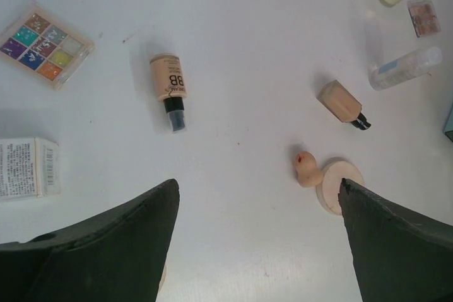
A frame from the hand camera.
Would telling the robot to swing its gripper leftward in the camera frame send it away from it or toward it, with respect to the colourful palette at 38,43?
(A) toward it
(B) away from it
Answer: A
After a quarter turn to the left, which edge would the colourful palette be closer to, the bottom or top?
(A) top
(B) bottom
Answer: B
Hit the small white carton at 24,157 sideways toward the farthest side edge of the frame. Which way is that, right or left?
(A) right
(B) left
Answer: A
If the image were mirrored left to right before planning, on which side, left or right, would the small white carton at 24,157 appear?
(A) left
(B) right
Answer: B
